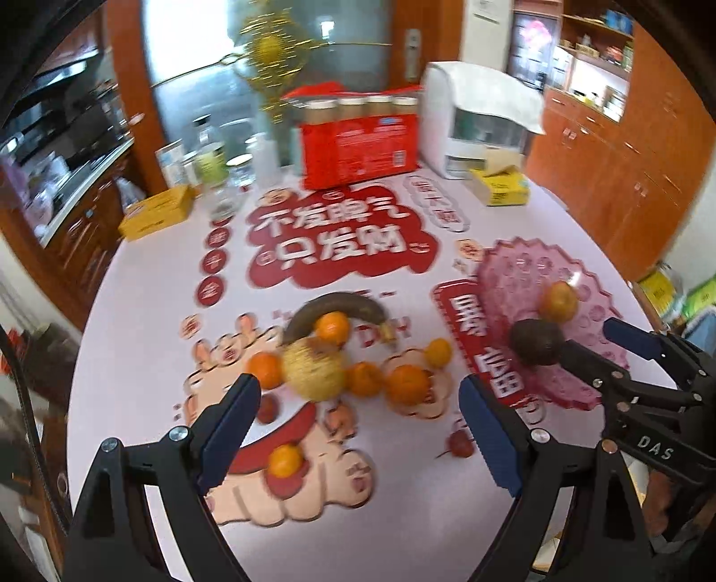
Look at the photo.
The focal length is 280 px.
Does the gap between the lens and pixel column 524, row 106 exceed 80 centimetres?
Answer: no
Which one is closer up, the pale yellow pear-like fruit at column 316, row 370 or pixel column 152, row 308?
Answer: the pale yellow pear-like fruit at column 316, row 370
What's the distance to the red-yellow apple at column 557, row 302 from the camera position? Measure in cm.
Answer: 31.2 centimetres
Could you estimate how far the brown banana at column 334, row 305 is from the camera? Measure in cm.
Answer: 34.0 centimetres
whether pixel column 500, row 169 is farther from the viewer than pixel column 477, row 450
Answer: yes
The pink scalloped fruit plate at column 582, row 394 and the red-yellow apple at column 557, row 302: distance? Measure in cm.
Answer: 13.6 centimetres
